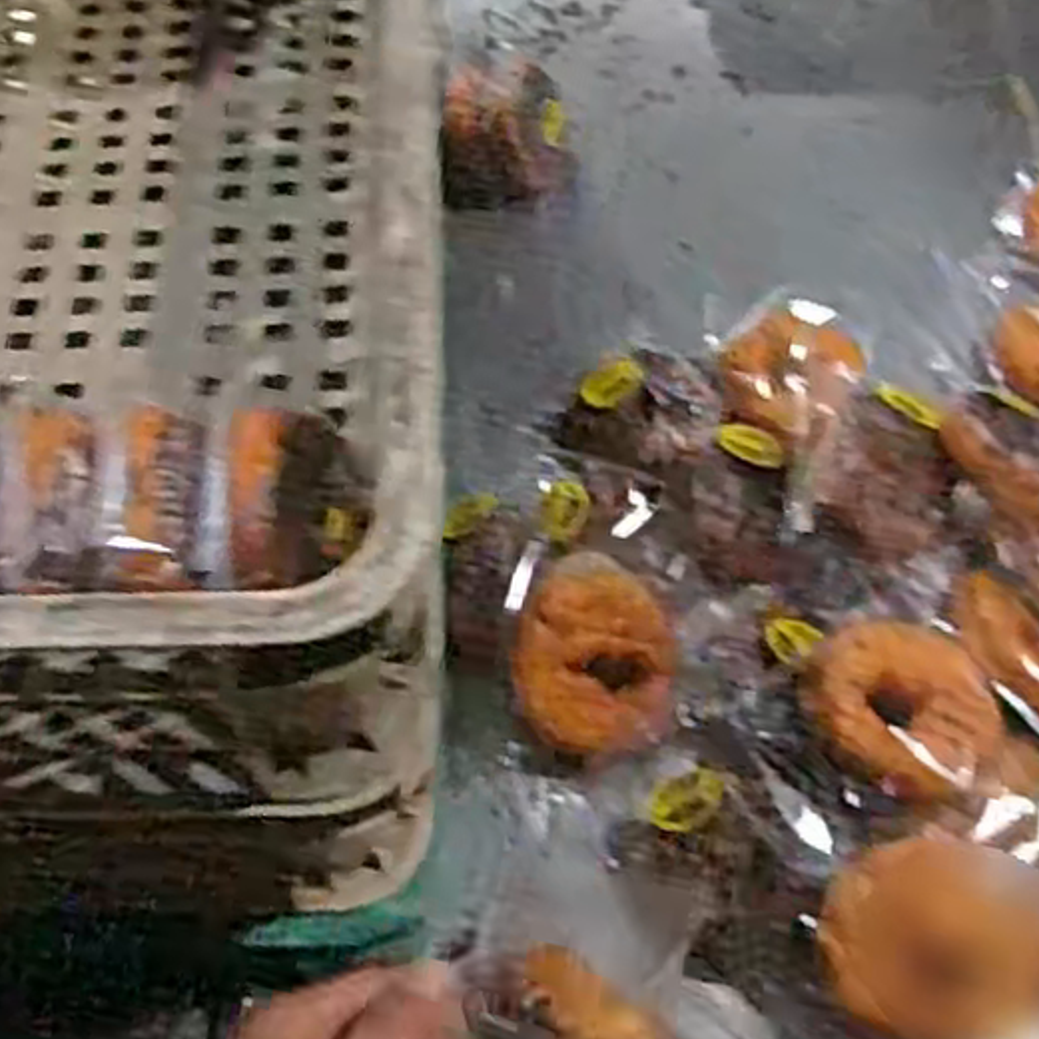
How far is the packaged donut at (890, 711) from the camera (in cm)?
69.4
